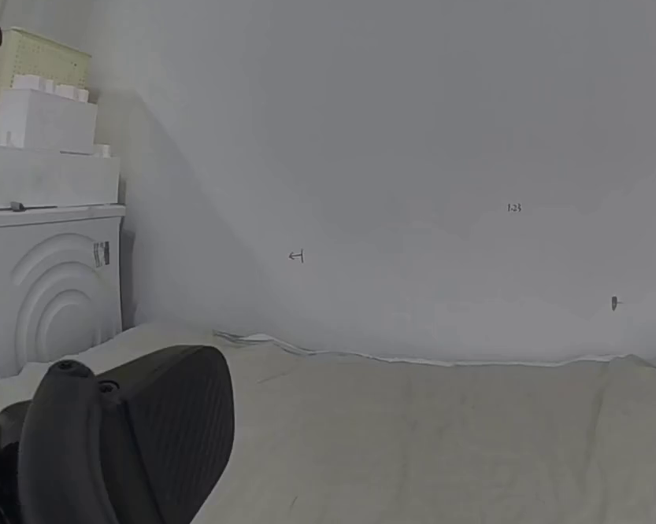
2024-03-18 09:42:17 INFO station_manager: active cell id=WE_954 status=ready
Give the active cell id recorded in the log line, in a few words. WE_954
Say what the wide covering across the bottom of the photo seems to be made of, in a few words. Cloth or fabric
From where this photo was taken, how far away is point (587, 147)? 111.2 centimetres
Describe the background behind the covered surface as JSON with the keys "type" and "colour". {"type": "wall", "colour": "grey"}
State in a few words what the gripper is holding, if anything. Nothing visible
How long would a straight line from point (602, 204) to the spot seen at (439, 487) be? 94.0 centimetres
